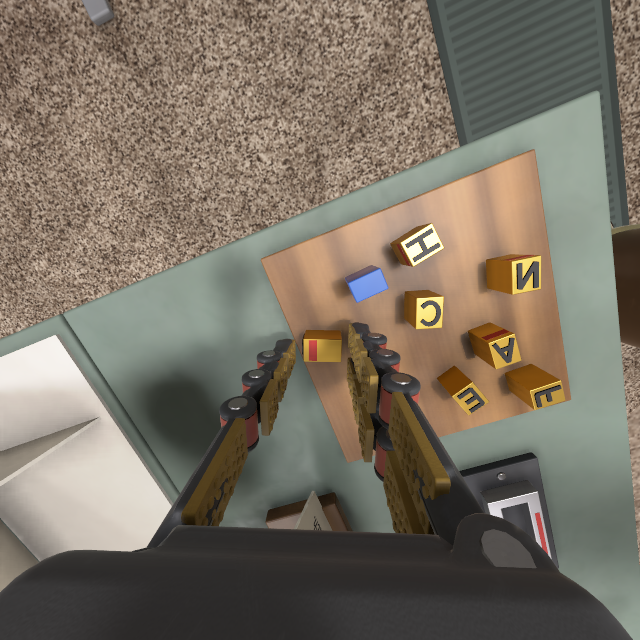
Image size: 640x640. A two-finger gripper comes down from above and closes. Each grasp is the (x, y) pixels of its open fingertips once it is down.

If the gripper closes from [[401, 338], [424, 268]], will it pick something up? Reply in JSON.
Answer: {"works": true}

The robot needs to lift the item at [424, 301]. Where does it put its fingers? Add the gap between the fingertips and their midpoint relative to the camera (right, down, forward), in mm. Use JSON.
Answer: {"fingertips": [[390, 307], [446, 305]], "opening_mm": 41, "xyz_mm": [73, -10, 191]}

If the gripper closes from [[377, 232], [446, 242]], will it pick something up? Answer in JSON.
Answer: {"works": true}

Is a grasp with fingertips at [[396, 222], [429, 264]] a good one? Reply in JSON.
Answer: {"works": true}

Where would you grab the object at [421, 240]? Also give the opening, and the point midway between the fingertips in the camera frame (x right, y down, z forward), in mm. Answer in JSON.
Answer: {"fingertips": [[380, 237], [439, 255]], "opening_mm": 44, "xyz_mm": [63, -52, 180]}

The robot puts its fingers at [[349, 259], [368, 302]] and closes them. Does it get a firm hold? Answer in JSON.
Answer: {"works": true}

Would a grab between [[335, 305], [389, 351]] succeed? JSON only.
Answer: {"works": false, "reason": "slips"}

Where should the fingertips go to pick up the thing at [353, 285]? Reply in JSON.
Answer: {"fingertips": [[351, 256], [372, 302]]}

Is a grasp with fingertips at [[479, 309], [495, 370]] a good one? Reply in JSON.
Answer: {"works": true}

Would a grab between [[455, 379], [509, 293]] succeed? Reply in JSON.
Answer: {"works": false, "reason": "blocked"}

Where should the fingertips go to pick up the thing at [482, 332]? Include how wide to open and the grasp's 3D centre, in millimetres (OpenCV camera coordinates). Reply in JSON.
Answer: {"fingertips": [[460, 351], [514, 331]], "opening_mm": 41, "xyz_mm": [128, 16, 197]}

